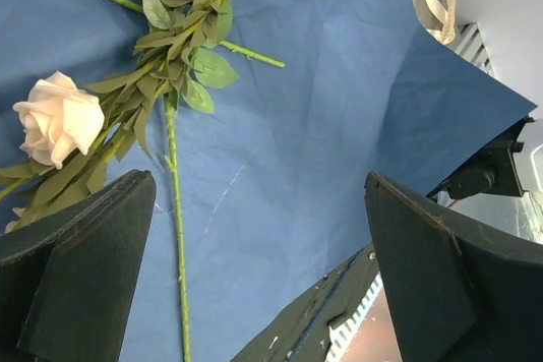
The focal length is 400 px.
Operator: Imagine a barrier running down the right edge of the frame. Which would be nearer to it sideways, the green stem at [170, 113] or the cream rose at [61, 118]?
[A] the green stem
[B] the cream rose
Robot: A
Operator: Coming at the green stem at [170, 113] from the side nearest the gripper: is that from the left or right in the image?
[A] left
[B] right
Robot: B
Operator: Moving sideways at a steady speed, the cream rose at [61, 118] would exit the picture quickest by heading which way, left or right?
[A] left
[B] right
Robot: A
